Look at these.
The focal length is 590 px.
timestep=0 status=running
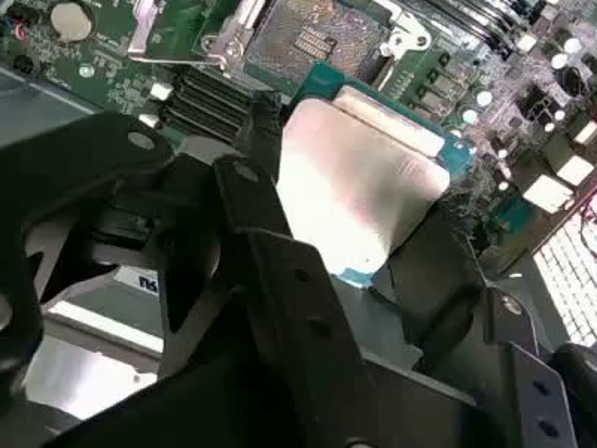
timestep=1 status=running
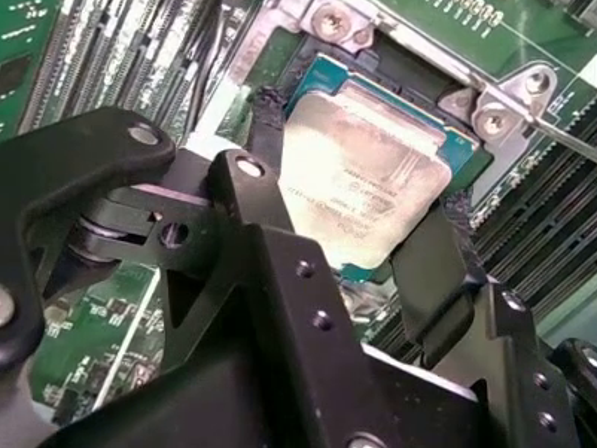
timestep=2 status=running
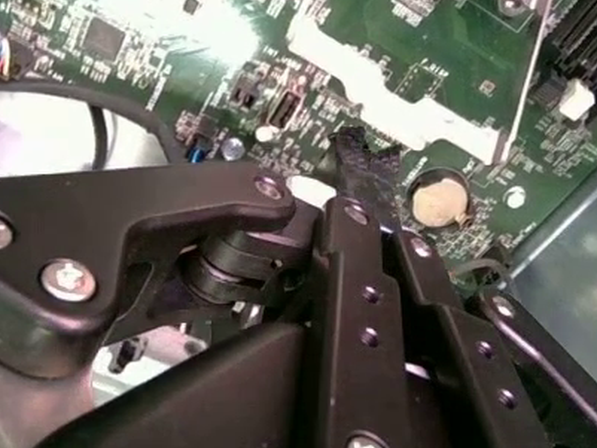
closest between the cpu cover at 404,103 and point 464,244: The cpu cover at 404,103
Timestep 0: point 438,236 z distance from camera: 146 mm
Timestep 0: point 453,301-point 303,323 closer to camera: Point 303,323
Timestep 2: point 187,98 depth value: 193 mm
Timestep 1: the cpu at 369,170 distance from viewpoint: 143 mm
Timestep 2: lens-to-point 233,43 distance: 182 mm
